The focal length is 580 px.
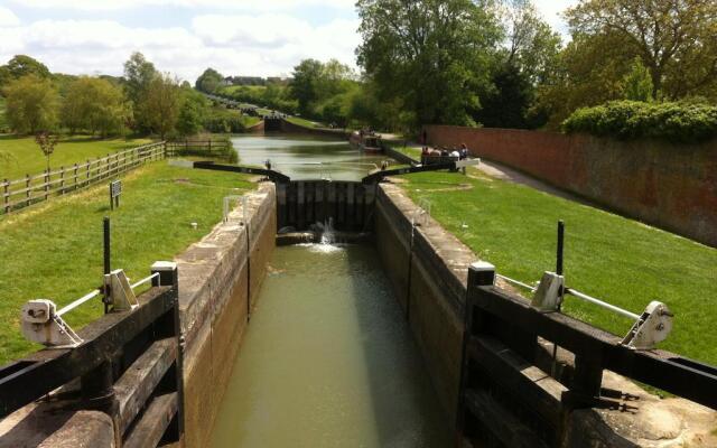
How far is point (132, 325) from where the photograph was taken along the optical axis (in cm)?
518

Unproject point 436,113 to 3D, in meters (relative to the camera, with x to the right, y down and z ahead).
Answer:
(6.29, -8.91, 46.84)

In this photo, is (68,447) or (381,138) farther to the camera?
(381,138)

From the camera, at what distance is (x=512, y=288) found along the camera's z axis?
27.9ft

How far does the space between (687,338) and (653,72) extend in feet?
77.6

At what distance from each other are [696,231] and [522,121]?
32.9 m

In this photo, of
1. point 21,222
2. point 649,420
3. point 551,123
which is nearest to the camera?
point 649,420

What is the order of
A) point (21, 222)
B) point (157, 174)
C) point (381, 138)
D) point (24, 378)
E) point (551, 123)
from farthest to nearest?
point (381, 138) > point (551, 123) > point (157, 174) > point (21, 222) > point (24, 378)

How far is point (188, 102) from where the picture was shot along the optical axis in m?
42.2

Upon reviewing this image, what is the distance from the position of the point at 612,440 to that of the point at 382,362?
20.4ft

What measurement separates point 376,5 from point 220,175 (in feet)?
93.5

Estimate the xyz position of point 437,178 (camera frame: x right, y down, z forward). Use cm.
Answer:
(306, -176, 2245)

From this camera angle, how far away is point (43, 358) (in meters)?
4.04

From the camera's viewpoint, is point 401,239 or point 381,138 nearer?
point 401,239

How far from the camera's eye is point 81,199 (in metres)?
15.8

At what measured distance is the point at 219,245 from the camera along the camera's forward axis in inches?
414

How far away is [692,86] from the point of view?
84.9 ft

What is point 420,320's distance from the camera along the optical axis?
430 inches

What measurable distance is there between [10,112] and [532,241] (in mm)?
45353

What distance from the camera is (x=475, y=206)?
16359 mm

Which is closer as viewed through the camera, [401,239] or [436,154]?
[401,239]

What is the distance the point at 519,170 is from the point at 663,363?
84.7ft

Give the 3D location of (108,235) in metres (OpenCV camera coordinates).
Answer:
(-2.20, 0.10, 5.11)
